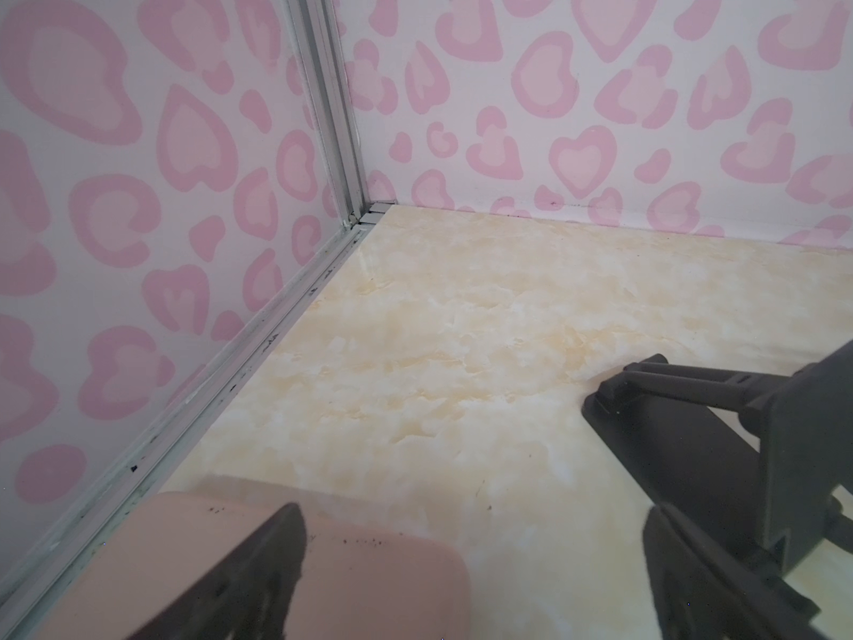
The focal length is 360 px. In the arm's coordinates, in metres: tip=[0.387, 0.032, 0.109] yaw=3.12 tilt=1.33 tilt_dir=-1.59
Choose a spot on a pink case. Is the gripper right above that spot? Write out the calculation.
Pink case: at (336, 582)
Spot straight below the gripper: (471, 609)
Error right in the image ≈ -0.056 m
Error up in the image ≈ 0.008 m
Image right, in the arm's axes = (cos(yaw), sin(yaw)) = (cos(3.12), sin(3.12)) = (-1.000, 0.022)
Image up, in the arm's axes = (-sin(yaw), cos(yaw)) = (-0.022, -1.000)
Move = error right × image right + error up × image up = -0.056 × (-1.000, 0.022) + 0.008 × (-0.022, -1.000) = (0.056, -0.009) m
New position = tip + move = (0.387, 0.032) + (0.056, -0.009) = (0.443, 0.023) m
Distance to move = √(0.056² + (-0.009)²) = 0.057 m
Lined up (within 0.02 m)? 0.057 ≥ 0.02, so no
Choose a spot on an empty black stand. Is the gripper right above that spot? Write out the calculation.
Empty black stand: at (811, 443)
Spot straight below the gripper: (471, 609)
Error right in the image ≈ 0.134 m
Error up in the image ≈ 0.038 m
Image right, in the arm's axes = (cos(yaw), sin(yaw)) = (cos(3.12), sin(3.12)) = (-1.000, 0.022)
Image up, in the arm's axes = (-sin(yaw), cos(yaw)) = (-0.022, -1.000)
Move = error right × image right + error up × image up = 0.134 × (-1.000, 0.022) + 0.038 × (-0.022, -1.000) = (-0.135, -0.035) m
New position = tip + move = (0.387, 0.032) + (-0.135, -0.035) = (0.252, -0.003) m
Distance to move = √((-0.135)² + (-0.035)²) = 0.139 m
Lined up (within 0.02 m)? 0.139 ≥ 0.02, so no
